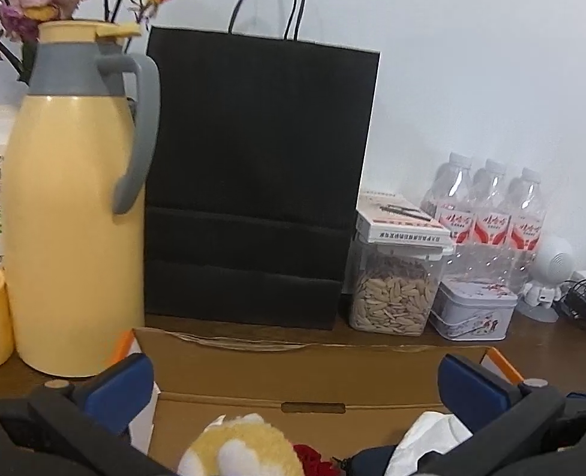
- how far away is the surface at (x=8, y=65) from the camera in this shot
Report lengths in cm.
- The surface at (x=8, y=65) sits about 50.9 cm away.
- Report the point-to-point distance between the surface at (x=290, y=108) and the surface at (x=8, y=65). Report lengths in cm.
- My estimate is 41.8 cm.
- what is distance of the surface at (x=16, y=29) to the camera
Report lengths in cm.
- Looks like 32.6 cm.
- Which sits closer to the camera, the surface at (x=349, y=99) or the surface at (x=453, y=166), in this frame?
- The nearer one is the surface at (x=349, y=99).
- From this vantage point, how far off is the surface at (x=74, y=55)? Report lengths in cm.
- Roughly 31.1 cm from the viewpoint.
